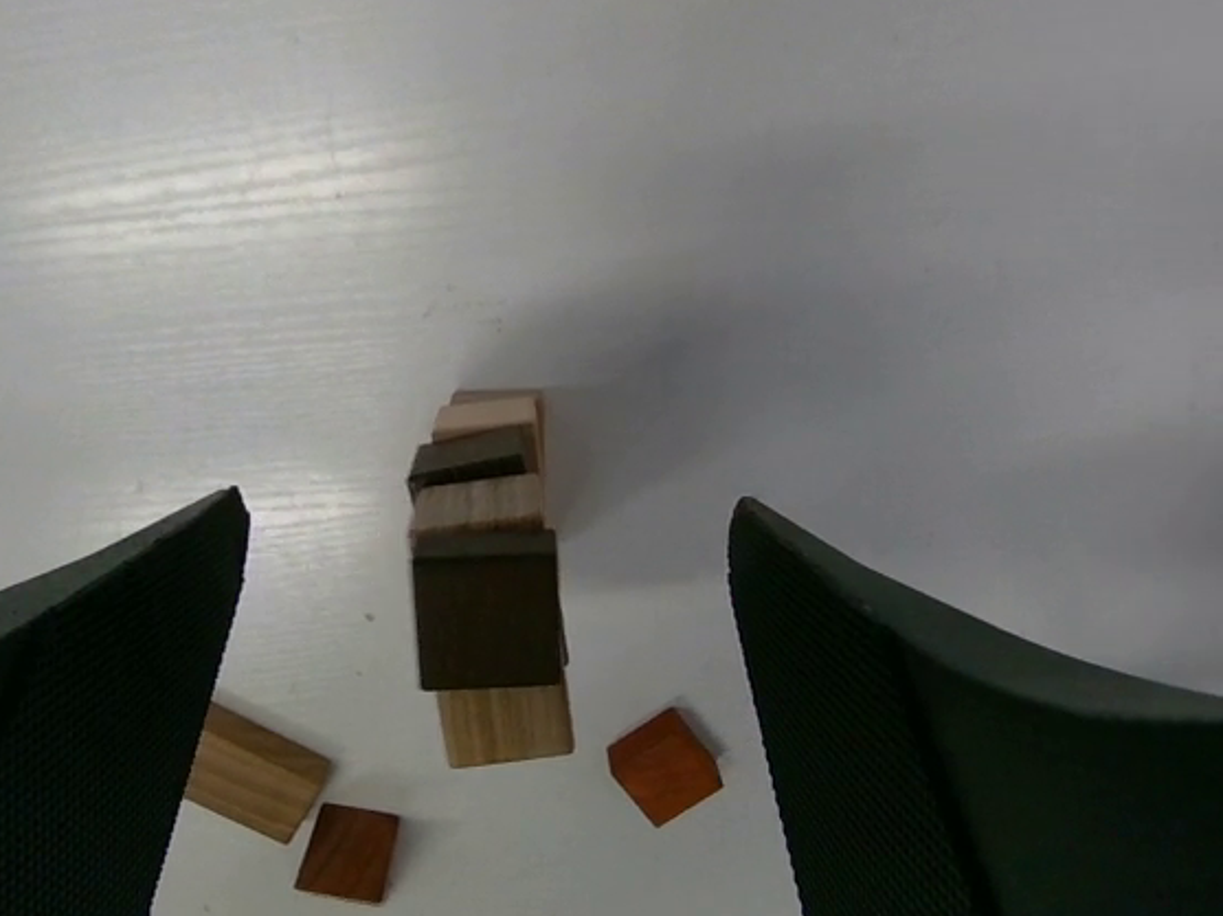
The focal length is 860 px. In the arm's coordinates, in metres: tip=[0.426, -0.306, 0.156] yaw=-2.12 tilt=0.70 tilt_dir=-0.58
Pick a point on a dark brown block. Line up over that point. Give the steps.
Dark brown block: at (484, 585)
Spot straight below the gripper: (492, 391)
Gap right in the picture ≈ 0.001 m
Gap up in the picture ≈ -0.022 m
Picture right, in the arm's axes = (cos(yaw), sin(yaw)) = (cos(-2.12), sin(-2.12)) = (-0.522, -0.853)
Picture up, in the arm's axes = (-sin(yaw), cos(yaw)) = (0.853, -0.522)
Move = gap right · picture right + gap up · picture up = 0.001 · (-0.522, -0.853) + (-0.022) · (0.853, -0.522) = (-0.019, 0.011) m
New position = tip + move = (0.426, -0.306) + (-0.019, 0.011) = (0.407, -0.295) m
Length of the move = √((-0.019)² + 0.011²) = 0.022 m
Lined up before moving (within 0.02 m)? 0.022 ≥ 0.02, so no
